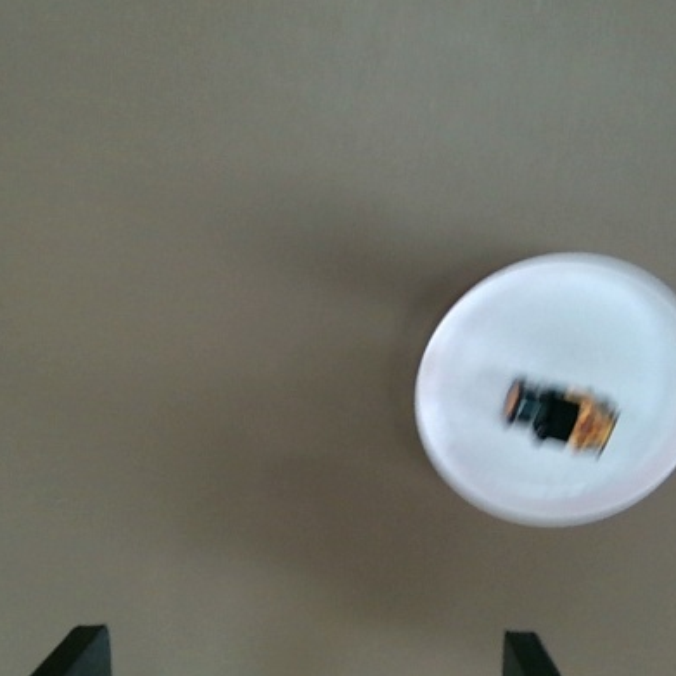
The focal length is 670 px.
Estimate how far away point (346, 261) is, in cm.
44.6
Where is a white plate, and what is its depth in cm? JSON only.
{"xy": [588, 322], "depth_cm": 43.0}
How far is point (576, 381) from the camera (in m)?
0.445
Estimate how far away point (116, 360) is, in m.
0.493
